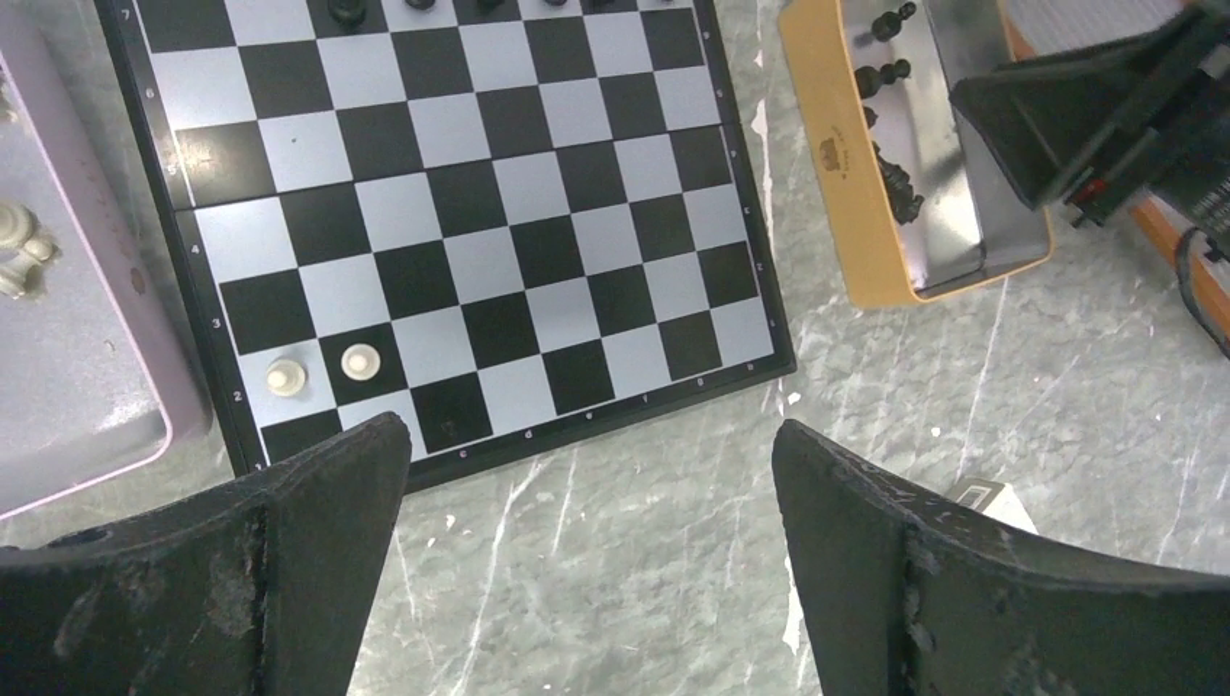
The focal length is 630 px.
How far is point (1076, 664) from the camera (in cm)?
5.5
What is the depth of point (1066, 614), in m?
0.05
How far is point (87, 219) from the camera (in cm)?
22.7
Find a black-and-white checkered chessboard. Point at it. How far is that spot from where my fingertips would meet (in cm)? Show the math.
Where the fingertips would meet: pixel (587, 425), depth ≈ 14.9 cm
Black-and-white checkered chessboard: pixel (454, 187), depth ≈ 29.3 cm
Forward = object depth − fingertip depth = 29.3 − 14.9 = 14.4 cm
Right of the fingertips ≈ -6.8 cm
Down from the fingertips ≈ -9.4 cm
Total distance = √(forward² + right² + down²) = √(14.4² + (-6.8)² + (-9.4)²) = 18.5 cm
